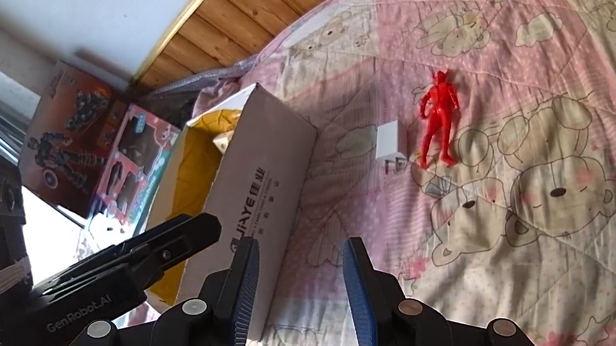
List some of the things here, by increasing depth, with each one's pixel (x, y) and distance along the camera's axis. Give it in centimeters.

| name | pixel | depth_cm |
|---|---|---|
| red action figure | [438, 105] | 30.9 |
| small white box | [391, 139] | 32.9 |
| white cardboard box | [243, 162] | 37.1 |
| toy packaging box | [90, 152] | 90.1 |

